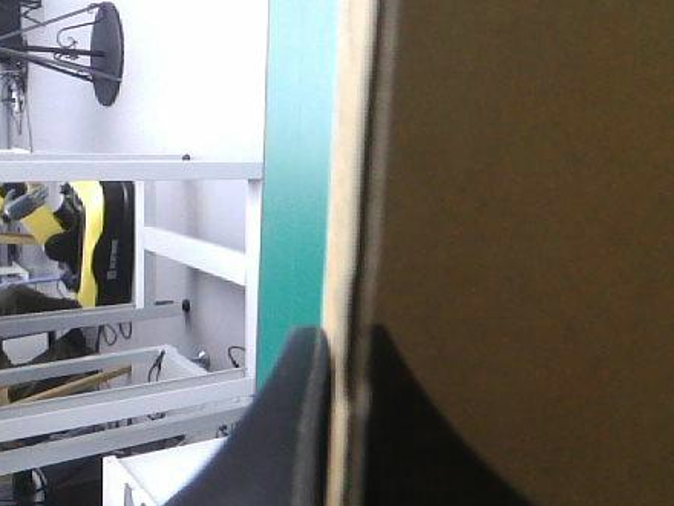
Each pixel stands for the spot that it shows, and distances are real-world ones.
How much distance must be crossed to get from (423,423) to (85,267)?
126.01 inches

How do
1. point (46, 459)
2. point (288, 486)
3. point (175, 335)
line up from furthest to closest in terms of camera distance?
point (175, 335) → point (46, 459) → point (288, 486)

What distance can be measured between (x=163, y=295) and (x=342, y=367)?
9.443 feet

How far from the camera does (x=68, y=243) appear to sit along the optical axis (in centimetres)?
333.5

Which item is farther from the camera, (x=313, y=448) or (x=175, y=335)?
(x=175, y=335)

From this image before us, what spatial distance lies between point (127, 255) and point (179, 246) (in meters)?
0.57

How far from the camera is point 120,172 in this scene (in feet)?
6.05

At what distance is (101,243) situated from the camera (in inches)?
121.74

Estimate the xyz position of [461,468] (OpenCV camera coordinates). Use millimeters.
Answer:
(13, 22, 80)

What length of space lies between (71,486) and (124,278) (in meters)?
1.17

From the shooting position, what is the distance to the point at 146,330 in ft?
9.80

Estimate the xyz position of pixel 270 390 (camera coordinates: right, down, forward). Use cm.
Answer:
(-0.8, 1.7, 9.7)

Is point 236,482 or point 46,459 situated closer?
point 236,482

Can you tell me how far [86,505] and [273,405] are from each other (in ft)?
6.95

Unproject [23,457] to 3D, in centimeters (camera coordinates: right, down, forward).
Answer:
(-76.6, 49.7, 192.2)

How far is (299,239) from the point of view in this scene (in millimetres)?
591

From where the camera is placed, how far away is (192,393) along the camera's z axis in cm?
204.6

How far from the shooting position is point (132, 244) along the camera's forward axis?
2971 millimetres

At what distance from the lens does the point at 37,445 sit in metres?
1.95

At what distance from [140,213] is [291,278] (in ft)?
7.72

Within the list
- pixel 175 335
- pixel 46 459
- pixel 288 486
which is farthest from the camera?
pixel 175 335

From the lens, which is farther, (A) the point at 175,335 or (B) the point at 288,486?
(A) the point at 175,335

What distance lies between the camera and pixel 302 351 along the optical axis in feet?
0.35
